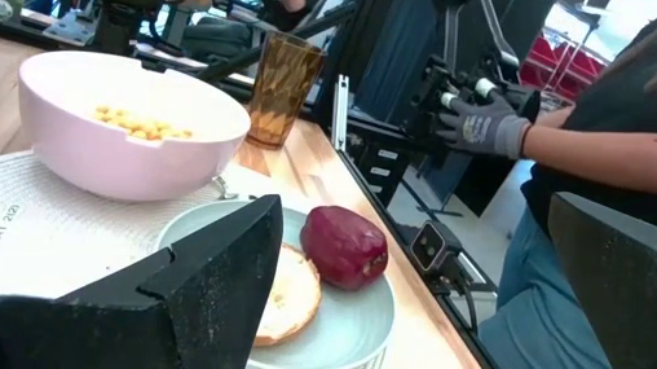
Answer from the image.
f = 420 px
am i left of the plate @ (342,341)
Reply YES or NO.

NO

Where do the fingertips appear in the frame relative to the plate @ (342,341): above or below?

above

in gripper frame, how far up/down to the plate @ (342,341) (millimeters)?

198 down

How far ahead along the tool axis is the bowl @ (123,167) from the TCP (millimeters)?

190

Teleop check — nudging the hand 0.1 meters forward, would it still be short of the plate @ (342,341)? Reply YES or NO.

YES

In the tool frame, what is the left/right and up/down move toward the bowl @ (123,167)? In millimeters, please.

203 left / 70 down

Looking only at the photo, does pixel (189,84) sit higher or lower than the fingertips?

higher

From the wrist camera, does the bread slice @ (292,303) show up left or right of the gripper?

left

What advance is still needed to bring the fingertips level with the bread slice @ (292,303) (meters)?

0.147

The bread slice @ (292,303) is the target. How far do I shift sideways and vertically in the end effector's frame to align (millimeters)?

73 left / 159 down

